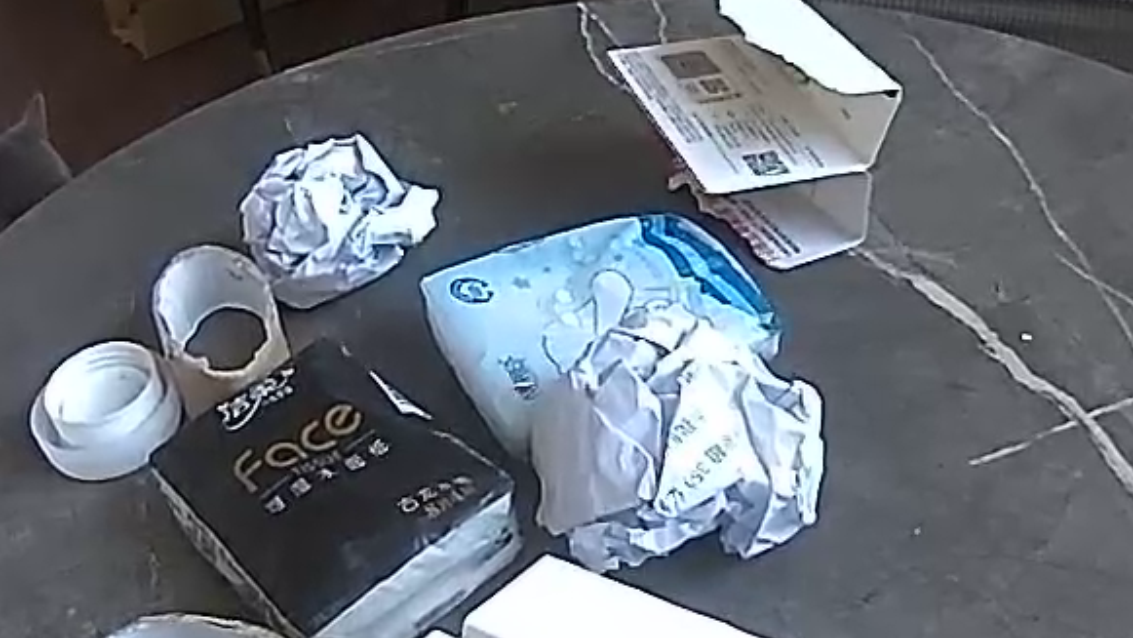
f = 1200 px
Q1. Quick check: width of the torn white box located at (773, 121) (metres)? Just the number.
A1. 0.058

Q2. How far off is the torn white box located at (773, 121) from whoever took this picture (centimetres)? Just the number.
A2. 33.3

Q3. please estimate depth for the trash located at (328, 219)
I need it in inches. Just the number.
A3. 12.1

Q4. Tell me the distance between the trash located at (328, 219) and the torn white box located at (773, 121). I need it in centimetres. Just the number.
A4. 12.5

